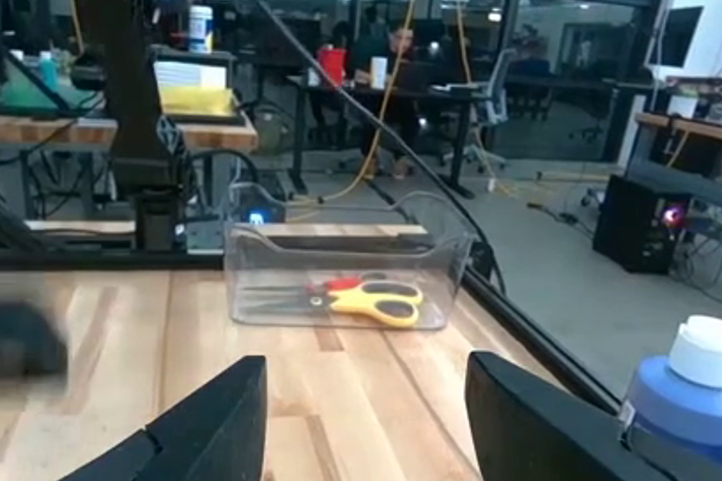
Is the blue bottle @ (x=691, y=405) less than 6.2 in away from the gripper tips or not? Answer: No
